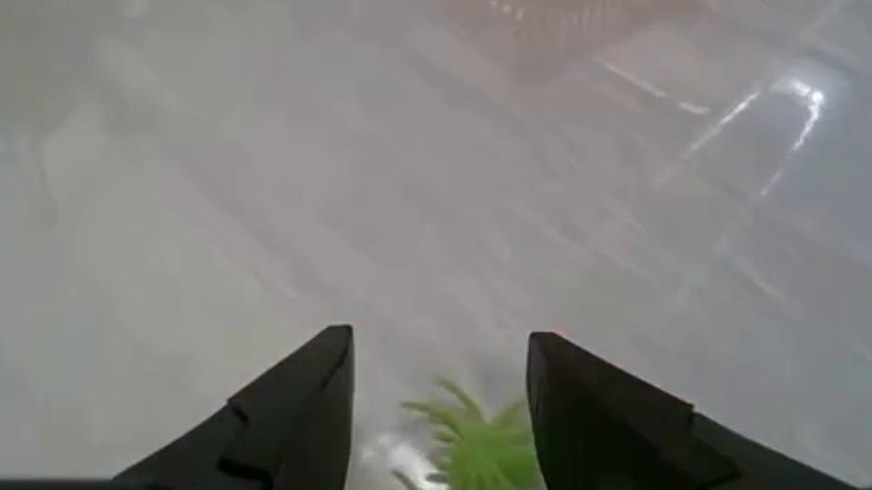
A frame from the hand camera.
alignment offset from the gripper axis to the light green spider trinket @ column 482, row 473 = Right: 7 mm, down: 25 mm.
